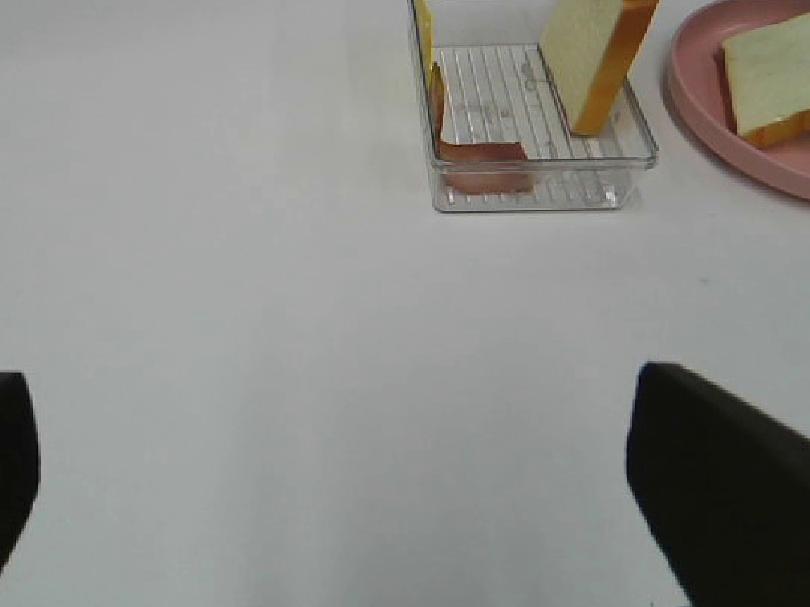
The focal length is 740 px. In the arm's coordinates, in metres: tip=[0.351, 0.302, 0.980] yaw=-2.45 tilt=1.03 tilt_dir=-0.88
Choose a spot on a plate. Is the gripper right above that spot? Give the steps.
Plate: pixel (782, 167)
Spot straight below the gripper: below the picture
Offset right in the picture ≈ 0.281 m
Offset up in the picture ≈ 0.259 m
Picture right, in the arm's axes = (cos(yaw), sin(yaw)) = (cos(-2.45), sin(-2.45)) = (-0.770, -0.638)
Picture up, in the arm's axes = (-sin(yaw), cos(yaw)) = (0.638, -0.770)
Move = offset right * picture right + offset up * picture up = 0.281 * (-0.770, -0.638) + 0.259 * (0.638, -0.770) = (-0.051, -0.379) m
Target = tip + move = (0.351, 0.302) + (-0.051, -0.379) = (0.300, -0.077) m
Length of the move = sqrt((-0.051)^2 + (-0.379)^2) = 0.382 m
Lined up (within 0.02 m)? 0.382 >= 0.02, so no
